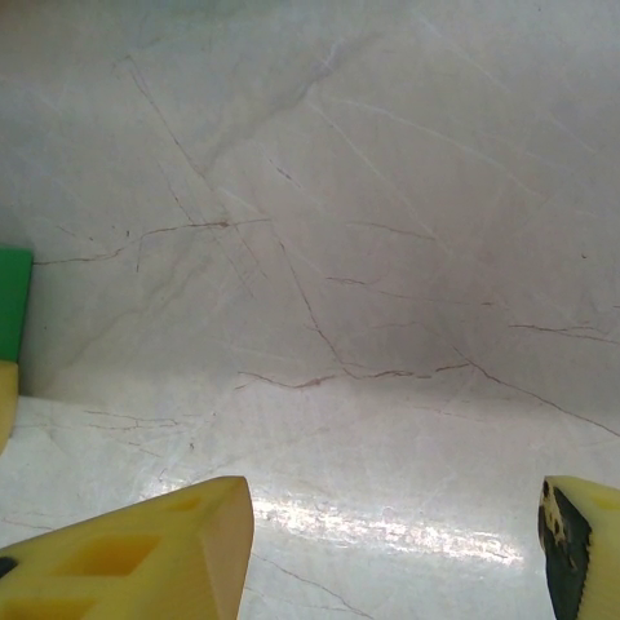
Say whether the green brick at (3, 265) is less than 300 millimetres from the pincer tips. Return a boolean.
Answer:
true
